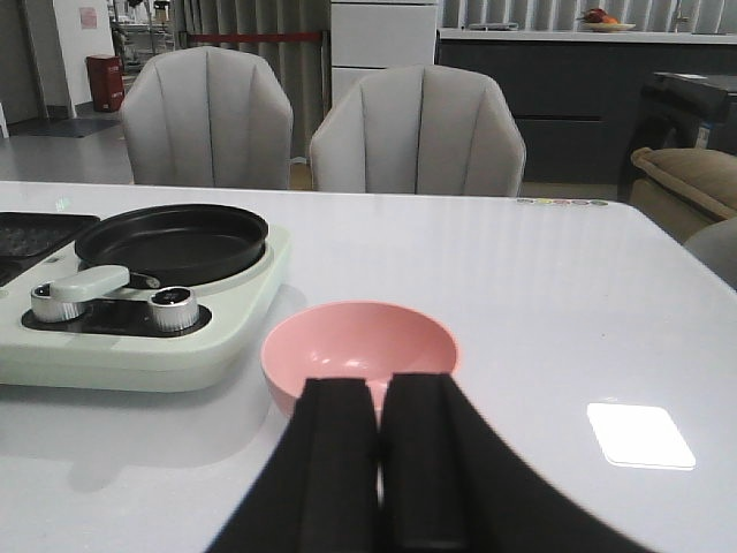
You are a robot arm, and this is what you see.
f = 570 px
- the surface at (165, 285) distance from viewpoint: 0.45 metres.
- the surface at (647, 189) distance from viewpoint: 1.54 metres.
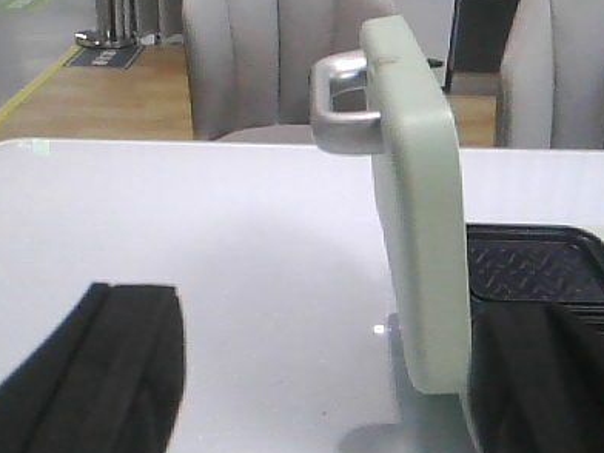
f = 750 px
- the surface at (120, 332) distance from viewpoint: 0.10 metres.
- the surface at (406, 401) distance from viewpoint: 0.53 metres.
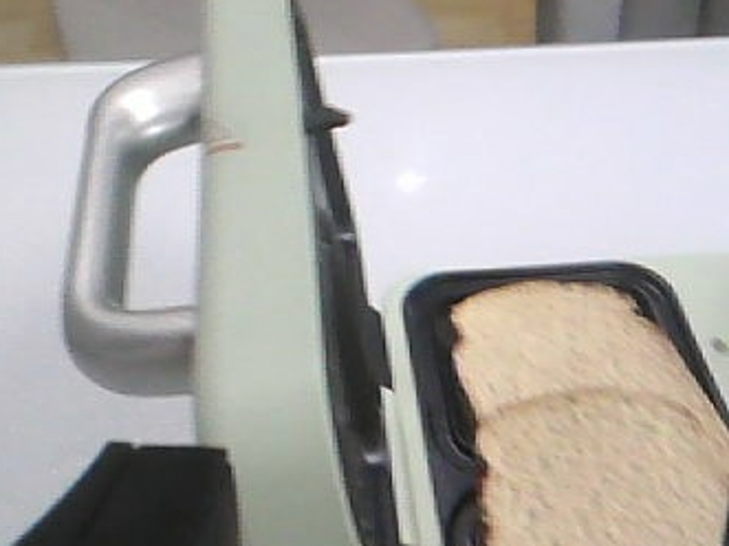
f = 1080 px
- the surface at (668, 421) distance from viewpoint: 0.45 metres.
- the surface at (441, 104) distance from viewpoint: 0.65 metres.
